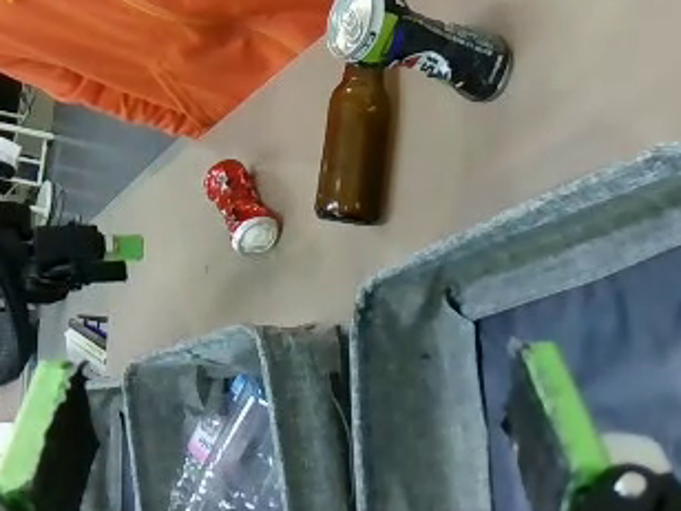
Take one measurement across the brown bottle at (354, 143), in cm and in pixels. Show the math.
True size ≈ 5.3 cm
Edges: (326, 139), (387, 148)
Apparent size = √((387 - 326)² + (148 - 139)²) = 62 px
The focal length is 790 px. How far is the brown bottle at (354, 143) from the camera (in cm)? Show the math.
Depth = focal length × true size / apparent size = 790 × 5.3 / 62 = 67.5 cm
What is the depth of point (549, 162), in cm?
52.1
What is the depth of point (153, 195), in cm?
116.3
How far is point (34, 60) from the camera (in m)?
0.991
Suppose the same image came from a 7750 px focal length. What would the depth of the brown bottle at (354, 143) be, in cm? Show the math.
Depth = focal length × true size / apparent size = 7750 × 5.3 / 62 = 662.5 cm
